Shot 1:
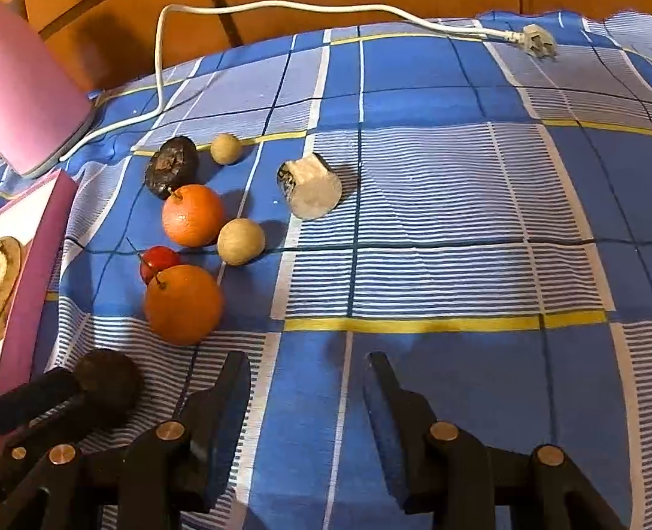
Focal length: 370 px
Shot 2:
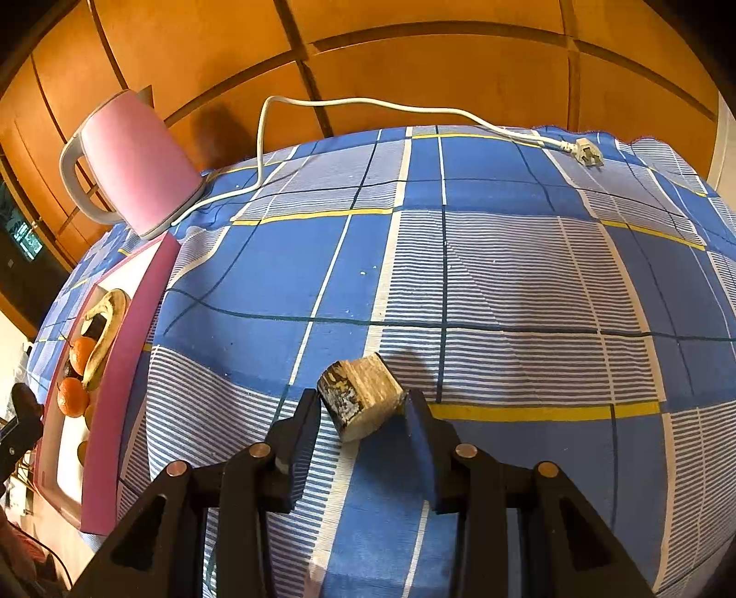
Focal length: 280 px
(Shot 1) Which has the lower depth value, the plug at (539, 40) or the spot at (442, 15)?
The plug at (539, 40).
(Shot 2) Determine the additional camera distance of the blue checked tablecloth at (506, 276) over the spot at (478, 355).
2.3 cm.
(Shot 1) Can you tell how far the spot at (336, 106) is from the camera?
27.3 cm.
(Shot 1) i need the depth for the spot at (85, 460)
6.1 cm.
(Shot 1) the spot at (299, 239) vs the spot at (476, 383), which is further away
The spot at (299, 239).
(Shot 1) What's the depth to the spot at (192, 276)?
16.8 cm.
